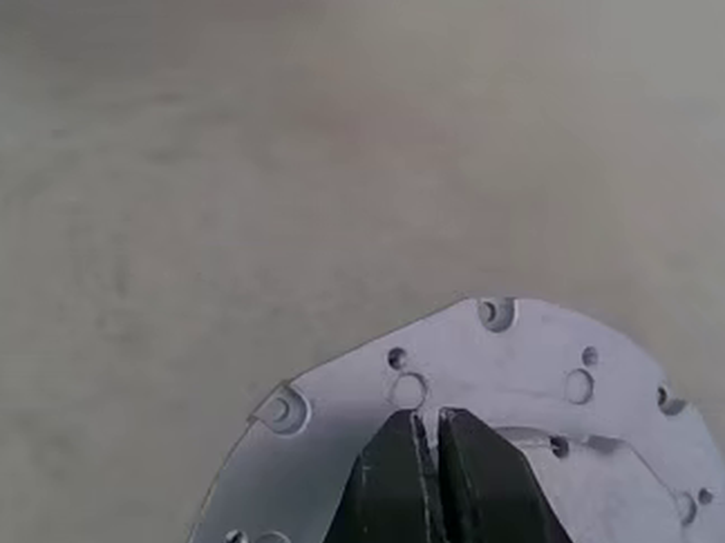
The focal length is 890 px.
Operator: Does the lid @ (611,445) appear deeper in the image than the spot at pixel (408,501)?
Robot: Yes
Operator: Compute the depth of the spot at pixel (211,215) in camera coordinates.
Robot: Roughly 215 millimeters.
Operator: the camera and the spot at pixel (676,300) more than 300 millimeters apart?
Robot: No
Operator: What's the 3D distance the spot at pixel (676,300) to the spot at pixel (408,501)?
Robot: About 134 millimeters.
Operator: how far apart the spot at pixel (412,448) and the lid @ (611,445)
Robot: It's about 42 millimeters.
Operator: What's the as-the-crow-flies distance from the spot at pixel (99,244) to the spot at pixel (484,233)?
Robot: roughly 92 millimeters
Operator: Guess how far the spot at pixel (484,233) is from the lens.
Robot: Approximately 206 millimeters.
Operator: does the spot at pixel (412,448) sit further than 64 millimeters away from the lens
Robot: Yes
